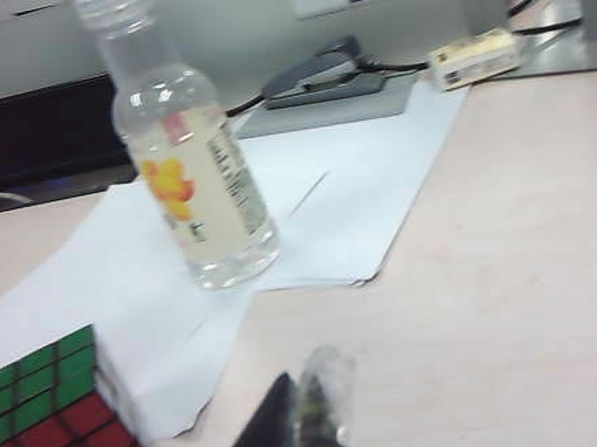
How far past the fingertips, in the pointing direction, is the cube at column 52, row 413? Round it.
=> 11 centimeters.
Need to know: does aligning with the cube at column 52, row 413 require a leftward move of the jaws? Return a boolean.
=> True
